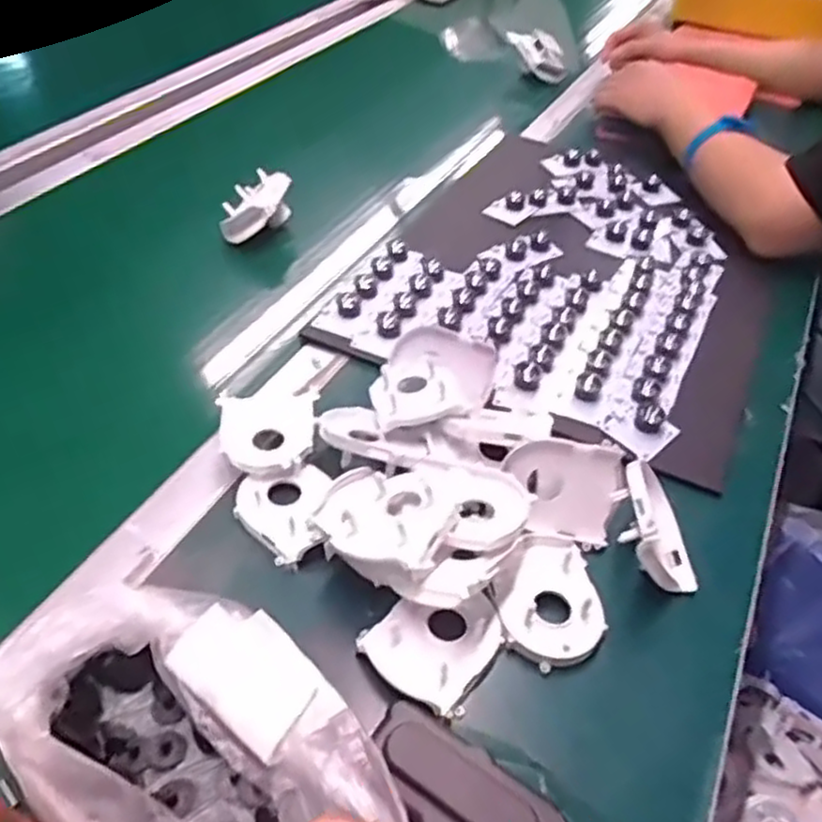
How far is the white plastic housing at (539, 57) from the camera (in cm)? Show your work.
Endpoints: (505, 33), (564, 78)
Real span ≈ 11.0 cm
Apparent span = √((564 − 505)² + (78 − 33)²) = 74 px
Focal length ≈ 730 px
Distance = focal length × real span / apparent span = 730 × 11.0 / 74 = 108.5 cm
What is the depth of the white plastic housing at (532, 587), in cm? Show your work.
Endpoints: (524, 540), (570, 666)
Real span ≈ 8.4 cm
Apparent span = √((570 − 524)² + (666 − 540)²) = 134 px
Distance = focal length × real span / apparent span = 730 × 8.4 / 134 = 45.8 cm
